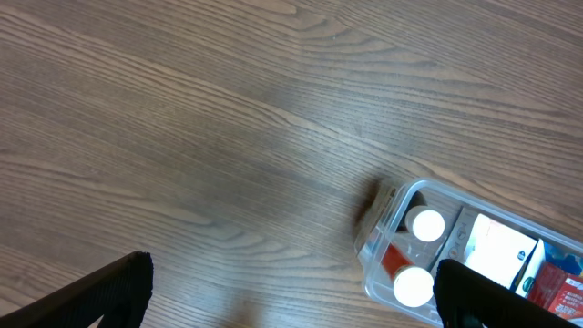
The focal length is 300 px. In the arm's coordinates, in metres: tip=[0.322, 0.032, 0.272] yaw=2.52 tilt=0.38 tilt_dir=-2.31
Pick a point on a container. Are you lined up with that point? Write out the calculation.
Container: pixel (381, 232)
Where the gripper would land: (282, 174)
Offset right in the picture ≈ 0.096 m
Offset up in the picture ≈ -0.046 m
Picture right, in the arm's axes = (cos(yaw), sin(yaw)) = (cos(2.52), sin(2.52)) = (-0.813, 0.582)
Picture up, in the arm's axes = (-sin(yaw), cos(yaw)) = (-0.582, -0.813)
Move = offset right × picture right + offset up × picture up = 0.096 × (-0.813, 0.582) + (-0.046) × (-0.582, -0.813) = (-0.051, 0.093) m
Goal = tip + move = (0.322, 0.032) + (-0.051, 0.093) = (0.271, 0.125) m
Distance to move = √((-0.051)² + 0.093²) = 0.106 m
Lined up (within 0.02 m)? 0.106 ≥ 0.02, so no
